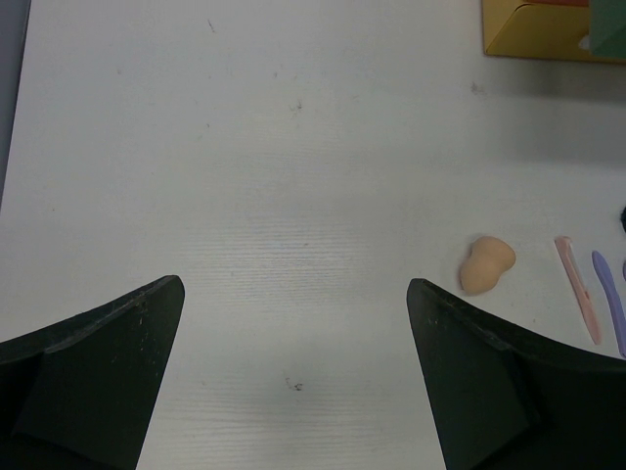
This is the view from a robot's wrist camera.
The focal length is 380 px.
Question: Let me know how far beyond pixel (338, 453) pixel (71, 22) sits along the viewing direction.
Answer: Approx. 6.8 cm.

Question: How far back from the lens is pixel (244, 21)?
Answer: Approx. 40.8 cm.

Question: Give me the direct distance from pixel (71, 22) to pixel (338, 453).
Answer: Approx. 50.6 cm.

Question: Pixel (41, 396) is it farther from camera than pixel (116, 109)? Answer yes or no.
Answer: No.

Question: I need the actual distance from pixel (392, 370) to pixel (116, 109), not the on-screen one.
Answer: Approx. 37.1 cm.

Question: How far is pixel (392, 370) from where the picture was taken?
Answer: Approx. 34.7 cm.

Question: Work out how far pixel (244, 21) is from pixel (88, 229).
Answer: Approx. 27.0 cm.

